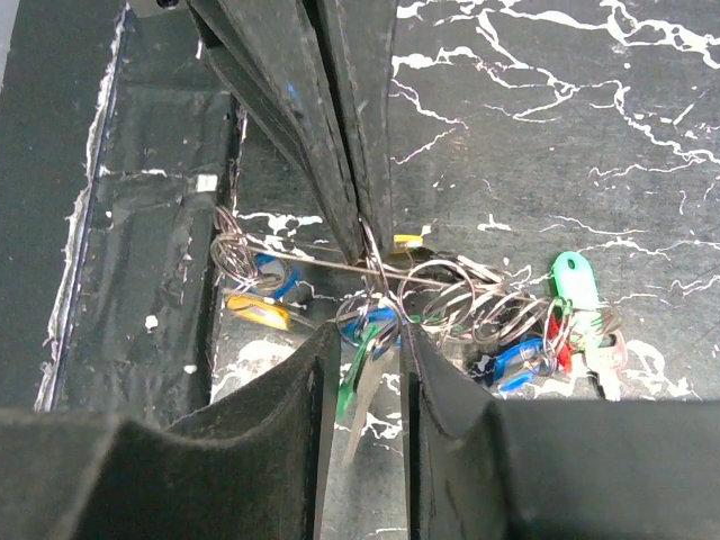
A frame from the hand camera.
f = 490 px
<question>Work out how far point <174, 165> is from the camera's viewpoint.</question>
<answer>25.8cm</answer>
<question>What's the as-the-crow-flies distance from point <95, 379> to point <403, 37>?</question>
<answer>23.6cm</answer>
<question>Estimate the distance between the camera and point <402, 44>.</question>
<answer>26.9cm</answer>
<question>What depth does the camera see point <95, 119> at?</question>
<answer>26.2cm</answer>
<question>Is distance camera to point <244, 78> smaller than 20cm? Reply YES or NO.</question>
<answer>YES</answer>
